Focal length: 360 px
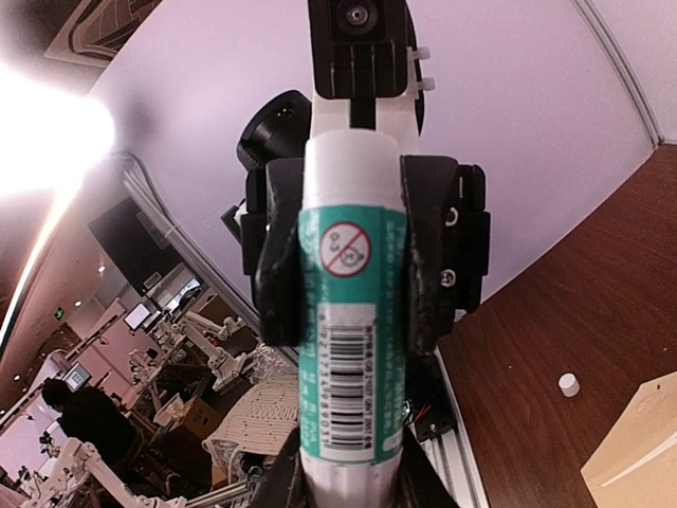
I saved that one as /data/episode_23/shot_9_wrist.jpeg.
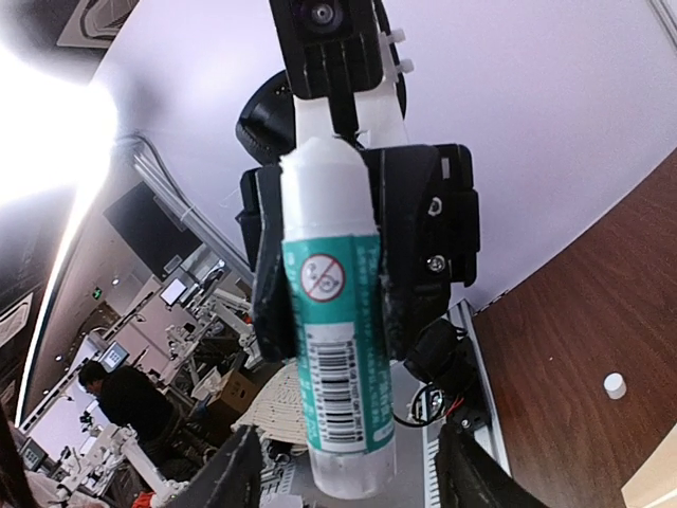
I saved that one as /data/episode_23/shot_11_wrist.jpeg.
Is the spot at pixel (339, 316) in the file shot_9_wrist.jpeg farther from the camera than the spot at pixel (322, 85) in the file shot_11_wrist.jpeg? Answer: no
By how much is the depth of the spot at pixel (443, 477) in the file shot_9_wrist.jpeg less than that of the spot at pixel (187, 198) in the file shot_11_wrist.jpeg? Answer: 10 in
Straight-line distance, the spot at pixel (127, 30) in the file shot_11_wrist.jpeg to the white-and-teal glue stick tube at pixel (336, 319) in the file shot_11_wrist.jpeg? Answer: about 31 in
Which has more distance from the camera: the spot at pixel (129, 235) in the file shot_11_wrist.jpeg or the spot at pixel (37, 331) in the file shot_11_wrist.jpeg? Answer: the spot at pixel (37, 331) in the file shot_11_wrist.jpeg
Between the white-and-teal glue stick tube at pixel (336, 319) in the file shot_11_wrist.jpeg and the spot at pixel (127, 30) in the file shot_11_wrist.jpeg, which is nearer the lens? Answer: the white-and-teal glue stick tube at pixel (336, 319) in the file shot_11_wrist.jpeg
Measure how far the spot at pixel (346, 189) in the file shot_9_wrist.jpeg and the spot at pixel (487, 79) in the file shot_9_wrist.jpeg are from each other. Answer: about 27 in
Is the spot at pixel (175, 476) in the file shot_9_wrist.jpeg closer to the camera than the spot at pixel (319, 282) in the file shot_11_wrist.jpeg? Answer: no
